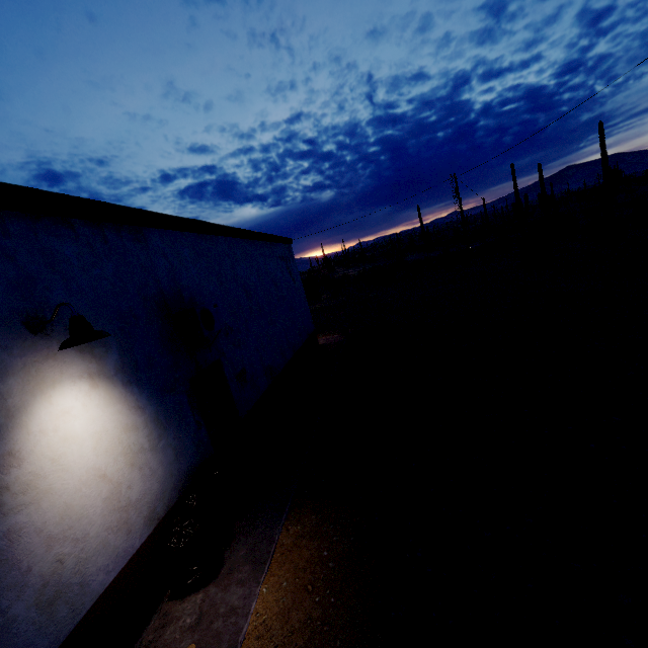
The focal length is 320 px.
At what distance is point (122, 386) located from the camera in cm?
418

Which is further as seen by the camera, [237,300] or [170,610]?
[237,300]

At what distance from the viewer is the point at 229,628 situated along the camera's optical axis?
3457 millimetres

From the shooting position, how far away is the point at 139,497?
4.04 m

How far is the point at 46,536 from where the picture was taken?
3.00 metres

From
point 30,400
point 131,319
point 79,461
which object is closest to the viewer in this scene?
point 30,400

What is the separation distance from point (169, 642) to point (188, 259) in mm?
5568

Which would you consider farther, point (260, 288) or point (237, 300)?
point (260, 288)

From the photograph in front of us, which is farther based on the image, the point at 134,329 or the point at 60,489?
the point at 134,329

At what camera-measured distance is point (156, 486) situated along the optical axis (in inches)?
171

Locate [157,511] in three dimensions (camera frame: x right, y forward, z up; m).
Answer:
(-2.19, 4.26, -2.47)

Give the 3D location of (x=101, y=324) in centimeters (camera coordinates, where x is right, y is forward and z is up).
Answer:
(-281, 409, -1)

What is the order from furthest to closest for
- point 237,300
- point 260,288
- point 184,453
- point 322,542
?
point 260,288, point 237,300, point 184,453, point 322,542

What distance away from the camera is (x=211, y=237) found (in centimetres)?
743

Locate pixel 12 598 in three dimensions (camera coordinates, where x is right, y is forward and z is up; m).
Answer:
(-2.57, 2.67, -2.27)

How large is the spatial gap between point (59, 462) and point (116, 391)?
0.99 metres

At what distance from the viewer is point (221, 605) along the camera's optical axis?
3732 mm

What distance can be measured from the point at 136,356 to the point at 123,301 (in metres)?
0.80

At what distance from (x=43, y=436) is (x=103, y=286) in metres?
1.95

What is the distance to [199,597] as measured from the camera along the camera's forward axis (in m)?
3.91

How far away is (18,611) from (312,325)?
12630mm

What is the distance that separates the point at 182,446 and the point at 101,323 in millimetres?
2184

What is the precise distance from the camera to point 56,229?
379 cm
